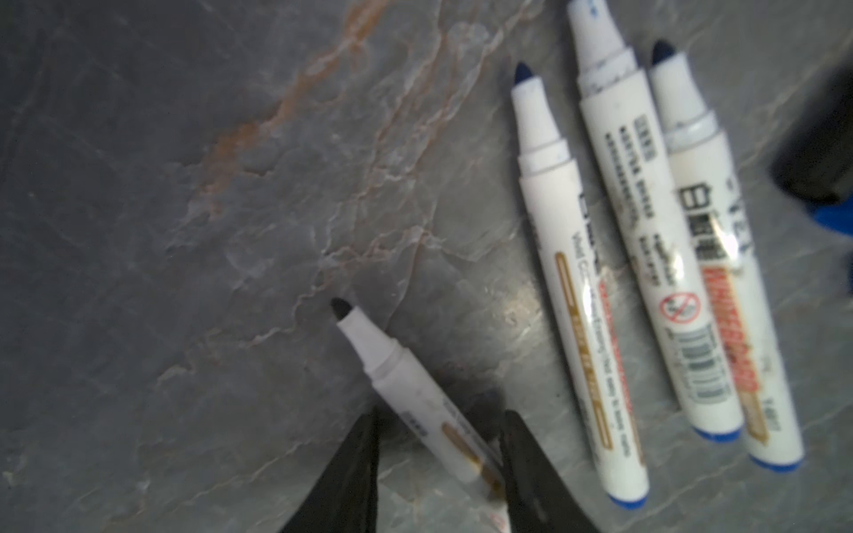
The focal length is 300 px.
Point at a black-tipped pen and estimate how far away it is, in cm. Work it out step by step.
Pixel: (401, 388)
Endpoints: (398, 417), (437, 383)
Apparent size = sqrt((437 - 398)^2 + (417 - 383)^2) = 52 px
Physical size ≈ 1.4 cm
Distance from the camera = focal length * physical size / apparent size = 300 * 1.4 / 52 = 8.1 cm
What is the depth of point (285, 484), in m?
0.10
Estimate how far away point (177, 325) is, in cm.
8.9
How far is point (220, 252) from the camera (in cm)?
8.4
